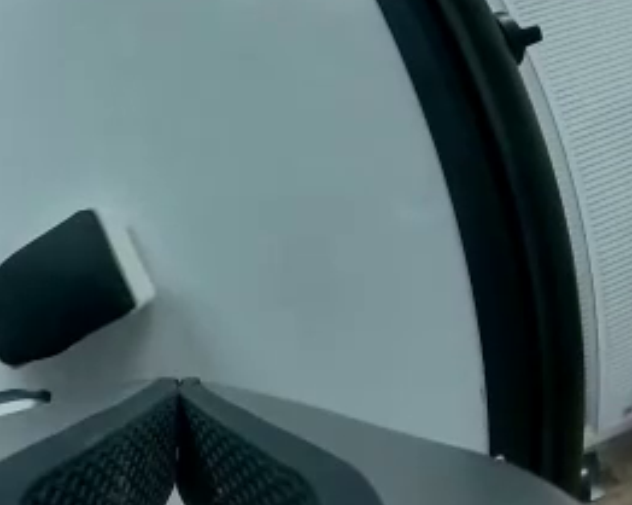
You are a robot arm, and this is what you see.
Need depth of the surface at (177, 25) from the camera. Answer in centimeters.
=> I'd estimate 14.6 cm.
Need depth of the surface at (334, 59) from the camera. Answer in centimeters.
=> I'd estimate 14.4 cm.
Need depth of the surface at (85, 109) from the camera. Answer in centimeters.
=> I'd estimate 15.6 cm.
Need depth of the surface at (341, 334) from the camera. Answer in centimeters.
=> I'd estimate 15.8 cm.
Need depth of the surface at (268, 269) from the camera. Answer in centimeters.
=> I'd estimate 15.8 cm.
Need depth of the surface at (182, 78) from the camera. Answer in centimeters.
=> I'd estimate 15.0 cm.
